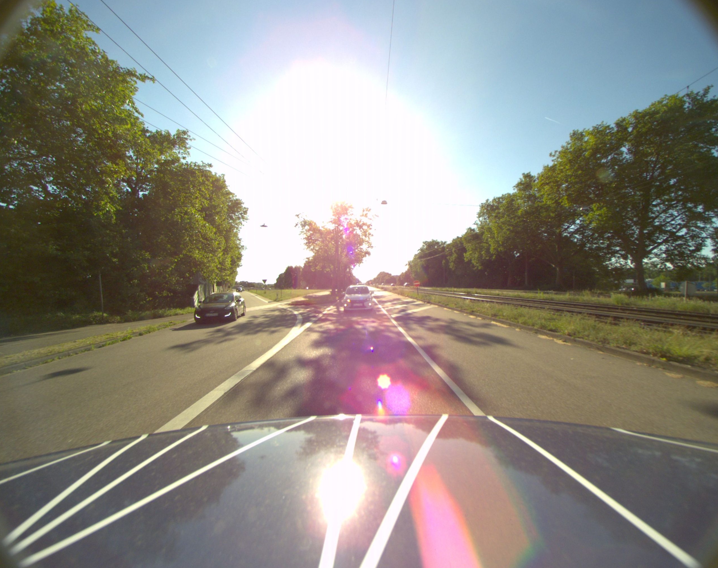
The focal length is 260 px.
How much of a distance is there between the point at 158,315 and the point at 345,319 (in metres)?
12.5

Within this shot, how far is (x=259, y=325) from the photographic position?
11580mm

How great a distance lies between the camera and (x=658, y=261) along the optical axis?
27234mm

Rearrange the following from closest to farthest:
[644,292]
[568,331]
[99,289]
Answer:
[568,331]
[99,289]
[644,292]

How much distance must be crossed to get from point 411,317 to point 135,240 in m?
20.0

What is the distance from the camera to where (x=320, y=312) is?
15.7 m

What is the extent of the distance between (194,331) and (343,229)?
21574 millimetres

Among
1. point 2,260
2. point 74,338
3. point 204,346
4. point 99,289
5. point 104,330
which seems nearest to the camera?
point 204,346

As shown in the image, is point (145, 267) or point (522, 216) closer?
point (145, 267)

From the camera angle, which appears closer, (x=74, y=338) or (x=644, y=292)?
(x=74, y=338)

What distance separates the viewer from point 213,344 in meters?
7.87

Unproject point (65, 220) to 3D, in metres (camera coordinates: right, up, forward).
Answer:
(-18.21, 3.89, 15.92)

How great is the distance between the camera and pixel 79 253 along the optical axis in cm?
1302

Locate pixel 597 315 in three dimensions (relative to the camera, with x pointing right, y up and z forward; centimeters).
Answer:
(1009, -131, 1079)

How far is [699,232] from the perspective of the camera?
25.8 m

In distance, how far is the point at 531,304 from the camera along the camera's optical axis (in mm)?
16113

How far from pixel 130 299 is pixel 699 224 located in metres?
53.1

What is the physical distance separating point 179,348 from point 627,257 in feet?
141

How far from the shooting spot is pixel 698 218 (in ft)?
76.5

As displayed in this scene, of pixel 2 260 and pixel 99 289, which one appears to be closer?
pixel 2 260

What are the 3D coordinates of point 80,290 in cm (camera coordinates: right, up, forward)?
(-1646, -42, 1512)

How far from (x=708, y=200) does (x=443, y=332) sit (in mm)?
31514

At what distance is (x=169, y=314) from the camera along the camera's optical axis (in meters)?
16.6
